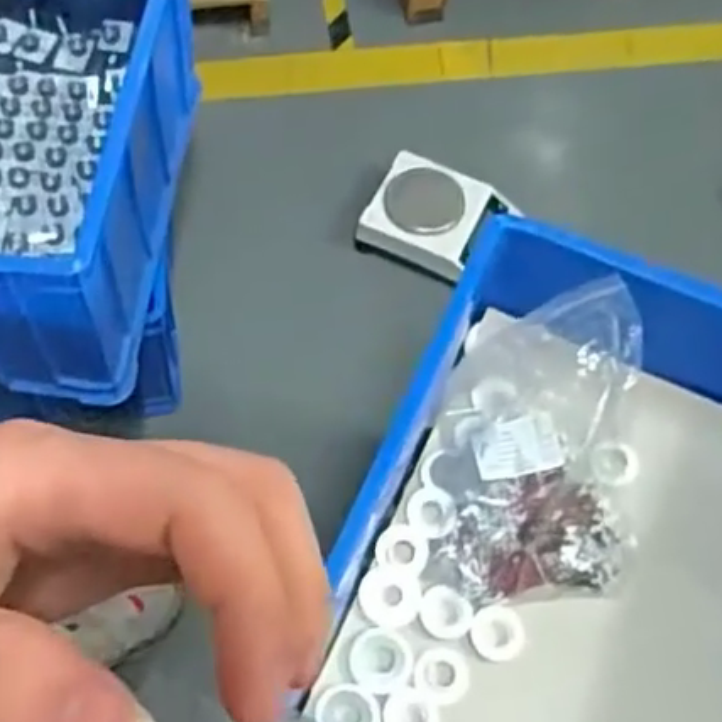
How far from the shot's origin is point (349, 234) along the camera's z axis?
1.588 m

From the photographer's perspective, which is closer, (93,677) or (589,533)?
(93,677)

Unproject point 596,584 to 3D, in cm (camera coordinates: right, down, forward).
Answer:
(22.7, 21.7, 94.4)

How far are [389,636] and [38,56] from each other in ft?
2.601

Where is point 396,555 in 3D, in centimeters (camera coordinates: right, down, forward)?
(3.3, 19.0, 93.4)

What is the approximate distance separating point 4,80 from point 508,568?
797 millimetres

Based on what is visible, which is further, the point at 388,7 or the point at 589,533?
the point at 388,7

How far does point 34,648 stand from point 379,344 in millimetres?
1394

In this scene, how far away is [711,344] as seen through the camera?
3.134 feet

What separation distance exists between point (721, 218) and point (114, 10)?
1.343m

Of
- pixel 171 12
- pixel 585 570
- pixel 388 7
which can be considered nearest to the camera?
pixel 585 570

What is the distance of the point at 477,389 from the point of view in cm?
103.3

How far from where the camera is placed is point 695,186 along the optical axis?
6.605ft

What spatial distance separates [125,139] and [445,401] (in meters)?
0.468

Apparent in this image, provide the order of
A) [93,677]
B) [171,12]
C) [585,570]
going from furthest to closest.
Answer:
[171,12]
[585,570]
[93,677]

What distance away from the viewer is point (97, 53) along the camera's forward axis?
1146 millimetres

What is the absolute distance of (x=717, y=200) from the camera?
2.016 m

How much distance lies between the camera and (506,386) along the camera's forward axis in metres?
1.013

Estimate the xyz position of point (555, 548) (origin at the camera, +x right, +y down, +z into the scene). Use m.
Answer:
(0.189, 0.184, 0.949)

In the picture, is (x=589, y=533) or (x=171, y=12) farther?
(x=171, y=12)

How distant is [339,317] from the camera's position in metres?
1.571

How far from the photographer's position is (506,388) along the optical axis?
101.1 centimetres

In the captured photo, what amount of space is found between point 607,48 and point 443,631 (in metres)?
1.448
